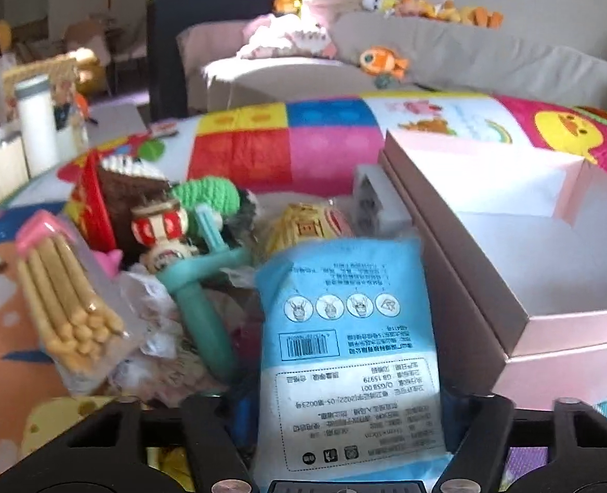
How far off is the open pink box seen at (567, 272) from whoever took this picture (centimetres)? 24.1 centimeters
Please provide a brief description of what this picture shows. A gripper is positioned at a blue and white printed packet, with a pile of assorted toys and packaged items beside it and a sofa in the background.
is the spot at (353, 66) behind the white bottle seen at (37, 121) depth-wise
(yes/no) yes
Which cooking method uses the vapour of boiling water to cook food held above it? Steaming
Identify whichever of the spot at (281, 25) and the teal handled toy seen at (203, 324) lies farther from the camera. the spot at (281, 25)
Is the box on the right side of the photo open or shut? The box is open at the top.
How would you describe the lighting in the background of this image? The background is brightly lit in places, with what looks like sunlight falling on the sofa.
